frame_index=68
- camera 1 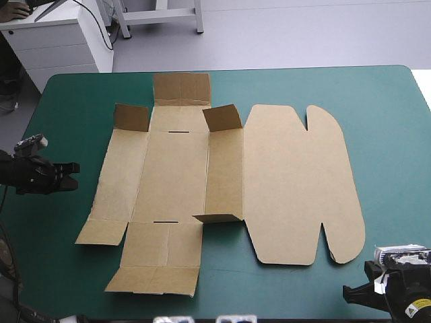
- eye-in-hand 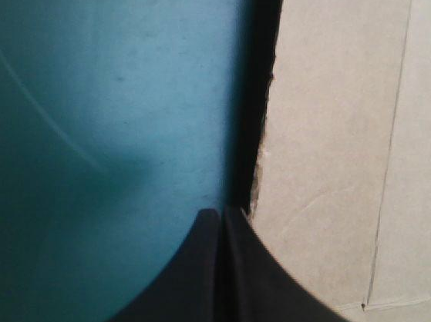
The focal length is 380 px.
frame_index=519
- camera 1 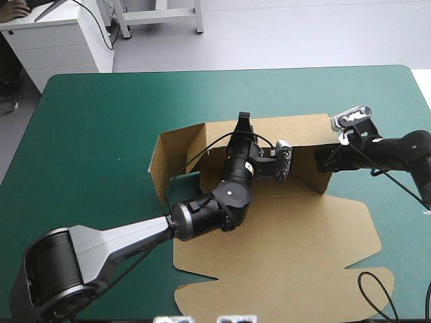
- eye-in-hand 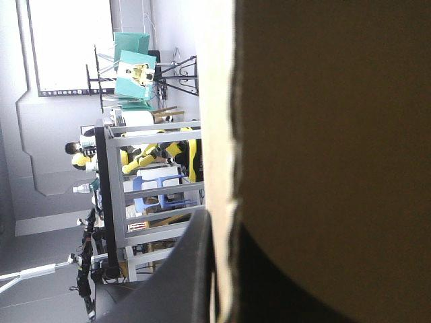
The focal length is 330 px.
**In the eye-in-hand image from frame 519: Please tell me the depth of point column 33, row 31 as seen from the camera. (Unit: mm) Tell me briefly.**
Maybe 4602 mm.

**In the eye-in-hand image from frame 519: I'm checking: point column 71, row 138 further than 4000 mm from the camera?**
yes

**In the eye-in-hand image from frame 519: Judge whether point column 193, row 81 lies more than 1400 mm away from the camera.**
yes

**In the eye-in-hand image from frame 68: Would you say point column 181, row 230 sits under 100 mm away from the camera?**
no

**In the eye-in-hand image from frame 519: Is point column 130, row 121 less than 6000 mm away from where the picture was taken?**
yes

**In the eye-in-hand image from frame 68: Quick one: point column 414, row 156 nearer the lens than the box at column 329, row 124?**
no

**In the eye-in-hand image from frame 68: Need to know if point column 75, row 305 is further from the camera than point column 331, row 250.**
no

